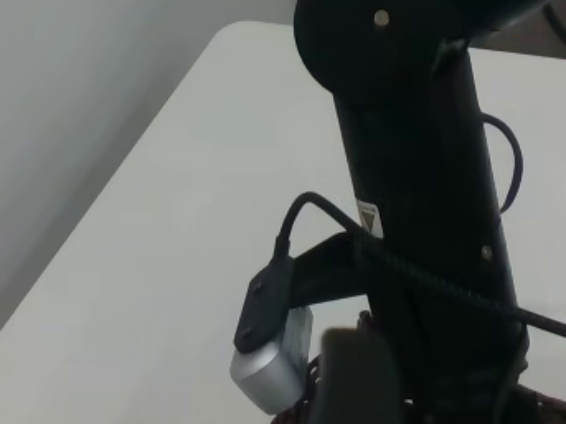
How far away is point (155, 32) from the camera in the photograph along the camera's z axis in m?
1.04

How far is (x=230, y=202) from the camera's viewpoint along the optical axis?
0.81 meters

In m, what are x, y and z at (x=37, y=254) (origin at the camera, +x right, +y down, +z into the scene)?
(-0.228, 0.040, 0.932)

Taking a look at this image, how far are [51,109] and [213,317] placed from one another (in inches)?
11.18

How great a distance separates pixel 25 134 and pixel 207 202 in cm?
18.9

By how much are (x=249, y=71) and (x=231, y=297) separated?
24.5 centimetres

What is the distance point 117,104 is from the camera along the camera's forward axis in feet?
3.29

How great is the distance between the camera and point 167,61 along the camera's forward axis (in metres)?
1.07

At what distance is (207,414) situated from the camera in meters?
0.70

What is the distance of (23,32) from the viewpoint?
851 millimetres

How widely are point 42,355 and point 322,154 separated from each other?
0.27 meters

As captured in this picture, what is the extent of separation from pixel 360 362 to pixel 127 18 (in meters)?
0.91

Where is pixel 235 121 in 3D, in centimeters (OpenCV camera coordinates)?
(-4.1, -7.8, 86.6)

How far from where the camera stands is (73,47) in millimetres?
920

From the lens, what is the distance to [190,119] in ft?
2.88

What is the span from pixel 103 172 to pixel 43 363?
0.982ft

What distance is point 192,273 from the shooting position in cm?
77.3

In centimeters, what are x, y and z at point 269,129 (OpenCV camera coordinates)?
(-1.1, -7.0, 85.3)
